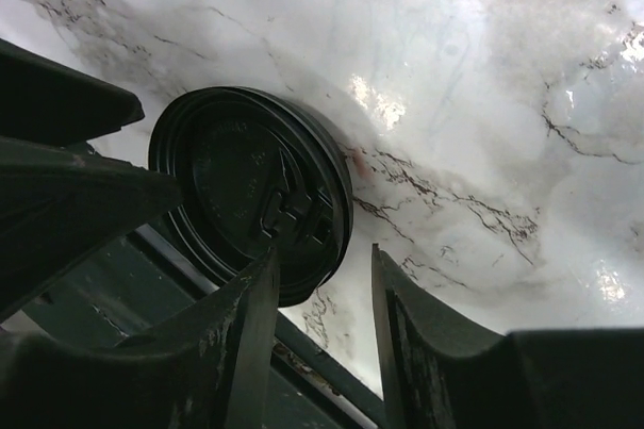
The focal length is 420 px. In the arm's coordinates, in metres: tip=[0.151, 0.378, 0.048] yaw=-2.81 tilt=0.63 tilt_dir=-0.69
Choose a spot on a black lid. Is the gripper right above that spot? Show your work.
Black lid: pixel (261, 172)
Spot straight below the gripper: (335, 247)
Offset right in the image ≈ -0.035 m
Offset up in the image ≈ 0.025 m
Image right, in the arm's axes = (cos(yaw), sin(yaw)) = (cos(-2.81), sin(-2.81)) = (-0.946, -0.326)
Image up, in the arm's axes = (-sin(yaw), cos(yaw)) = (0.326, -0.946)
Move = offset right × image right + offset up × image up = -0.035 × (-0.946, -0.326) + 0.025 × (0.326, -0.946) = (0.041, -0.012) m
Goal = tip + move = (0.151, 0.378) + (0.041, -0.012) = (0.192, 0.366) m
Distance to move = √(0.041² + (-0.012)²) = 0.043 m
Lined up (within 0.02 m)? 0.043 ≥ 0.02, so no
